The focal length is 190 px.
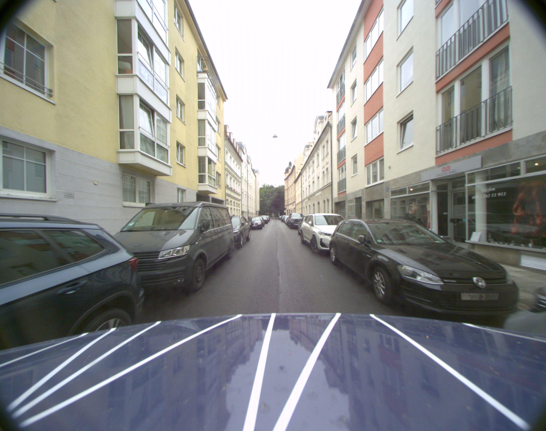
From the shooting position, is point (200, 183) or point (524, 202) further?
point (200, 183)

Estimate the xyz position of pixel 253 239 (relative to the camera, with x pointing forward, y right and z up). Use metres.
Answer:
(13.21, -1.41, -1.52)

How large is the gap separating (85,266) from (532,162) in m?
8.30

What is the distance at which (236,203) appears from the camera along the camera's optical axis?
27.5m

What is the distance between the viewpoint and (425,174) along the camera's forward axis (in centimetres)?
742

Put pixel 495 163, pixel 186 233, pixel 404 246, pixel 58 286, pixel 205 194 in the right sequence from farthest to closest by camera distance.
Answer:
1. pixel 205 194
2. pixel 495 163
3. pixel 404 246
4. pixel 186 233
5. pixel 58 286

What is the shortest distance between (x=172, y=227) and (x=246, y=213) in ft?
105

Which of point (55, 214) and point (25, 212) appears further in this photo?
point (55, 214)

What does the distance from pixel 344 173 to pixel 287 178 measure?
59619 millimetres

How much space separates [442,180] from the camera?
22.0ft

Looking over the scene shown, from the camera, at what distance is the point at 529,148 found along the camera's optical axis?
4.43 m

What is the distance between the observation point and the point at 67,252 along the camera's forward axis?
5.79 ft

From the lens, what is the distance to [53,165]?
4918 millimetres

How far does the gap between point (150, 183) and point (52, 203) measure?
4134 millimetres

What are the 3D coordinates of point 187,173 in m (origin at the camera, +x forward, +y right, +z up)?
(12.35, -5.55, 2.87)

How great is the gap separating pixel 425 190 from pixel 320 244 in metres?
6.97

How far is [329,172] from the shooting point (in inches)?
822

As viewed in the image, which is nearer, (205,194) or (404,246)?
(404,246)

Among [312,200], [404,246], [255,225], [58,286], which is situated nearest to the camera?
[58,286]

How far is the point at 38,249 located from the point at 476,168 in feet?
29.2

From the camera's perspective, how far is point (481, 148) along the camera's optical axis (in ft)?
18.0

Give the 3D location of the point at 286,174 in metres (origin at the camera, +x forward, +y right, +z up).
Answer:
(77.03, 5.09, 17.18)

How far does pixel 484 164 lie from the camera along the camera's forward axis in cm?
537
